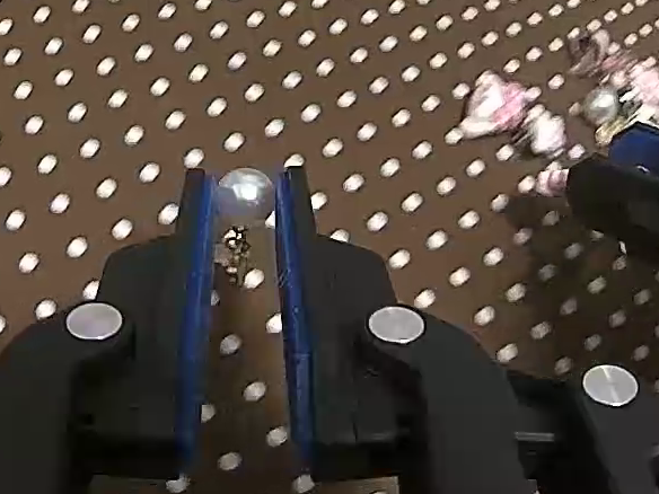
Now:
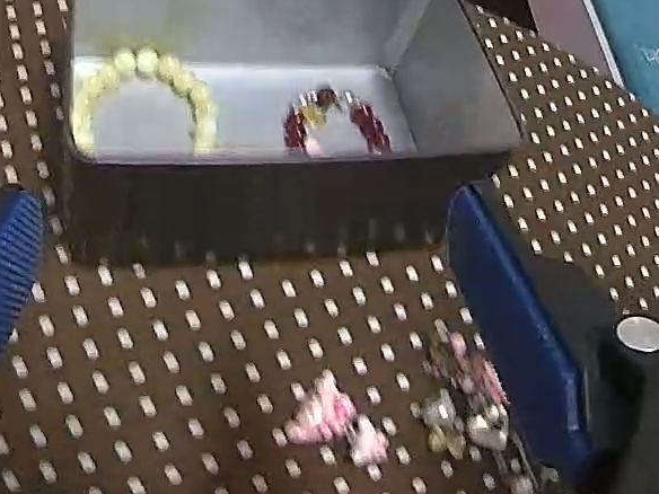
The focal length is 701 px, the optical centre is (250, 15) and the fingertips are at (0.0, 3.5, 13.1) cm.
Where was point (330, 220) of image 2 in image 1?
out of view
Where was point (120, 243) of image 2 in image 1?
out of view
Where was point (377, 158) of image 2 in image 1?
out of view
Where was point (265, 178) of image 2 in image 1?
out of view
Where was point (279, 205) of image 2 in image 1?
out of view
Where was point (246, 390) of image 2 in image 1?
[407, 90]
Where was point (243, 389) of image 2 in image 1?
[403, 89]
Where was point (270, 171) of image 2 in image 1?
out of view
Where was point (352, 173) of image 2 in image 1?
out of view
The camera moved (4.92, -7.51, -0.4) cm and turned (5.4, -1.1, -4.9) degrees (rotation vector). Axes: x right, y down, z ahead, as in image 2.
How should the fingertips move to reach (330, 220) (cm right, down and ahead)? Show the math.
In image 1: out of view, so can't triangulate
Estimated depth ≈ 22.1 cm
Right of the camera ≈ 2.6 cm
Down from the camera ≈ 6.7 cm
Offset = (right, down, depth) − fingertips = (2.6, 6.7, 22.1) − (0.0, 3.5, 13.1) = (2.6, 3.2, 9.0) cm
Is that point where the fingertips would close? no
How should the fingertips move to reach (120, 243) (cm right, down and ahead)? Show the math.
In image 1: out of view, so can't triangulate
Estimated depth ≈ 21.3 cm
Right of the camera ≈ -4.2 cm
Down from the camera ≈ 7.3 cm
Offset = (right, down, depth) − fingertips = (-4.2, 7.3, 21.3) − (0.0, 3.5, 13.1) = (-4.2, 3.8, 8.2) cm
Is that point where the fingertips would close? no
